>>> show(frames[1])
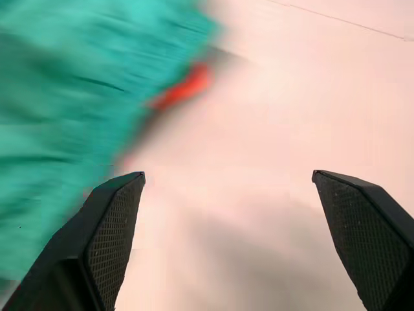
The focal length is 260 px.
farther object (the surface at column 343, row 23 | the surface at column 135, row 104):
The surface at column 343, row 23
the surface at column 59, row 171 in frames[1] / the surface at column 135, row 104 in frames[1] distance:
6.5 cm
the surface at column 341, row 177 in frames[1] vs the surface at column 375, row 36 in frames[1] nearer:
The surface at column 341, row 177 in frames[1]
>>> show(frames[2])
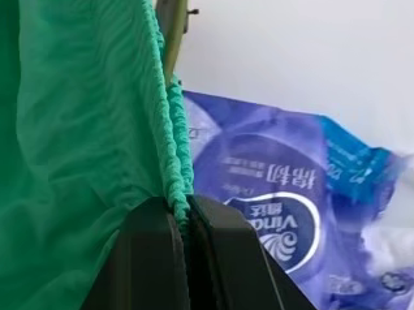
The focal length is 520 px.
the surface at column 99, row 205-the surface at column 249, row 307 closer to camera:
The surface at column 249, row 307
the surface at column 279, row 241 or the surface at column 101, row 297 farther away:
The surface at column 279, row 241
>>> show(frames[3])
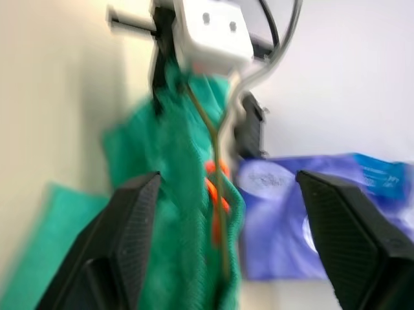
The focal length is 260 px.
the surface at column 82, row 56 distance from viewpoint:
26.5 cm
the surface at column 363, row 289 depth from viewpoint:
6.4 cm
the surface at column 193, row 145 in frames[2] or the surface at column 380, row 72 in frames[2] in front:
The surface at column 193, row 145 in frames[2]
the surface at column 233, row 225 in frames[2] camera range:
8.3 cm
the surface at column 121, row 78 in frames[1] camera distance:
17.9 cm
